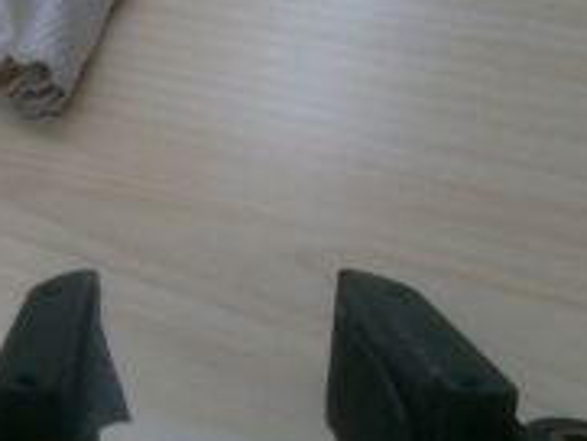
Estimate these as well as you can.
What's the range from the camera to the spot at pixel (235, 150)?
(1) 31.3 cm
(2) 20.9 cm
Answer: 2
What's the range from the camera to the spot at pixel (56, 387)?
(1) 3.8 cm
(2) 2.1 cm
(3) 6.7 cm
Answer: 3
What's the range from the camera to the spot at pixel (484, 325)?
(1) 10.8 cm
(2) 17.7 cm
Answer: 2
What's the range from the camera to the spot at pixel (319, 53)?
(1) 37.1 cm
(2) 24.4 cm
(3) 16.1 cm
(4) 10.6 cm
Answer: 2
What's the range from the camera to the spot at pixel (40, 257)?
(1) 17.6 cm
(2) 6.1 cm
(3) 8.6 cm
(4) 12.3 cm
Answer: 1
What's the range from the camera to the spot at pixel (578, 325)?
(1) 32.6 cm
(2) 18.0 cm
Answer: 2
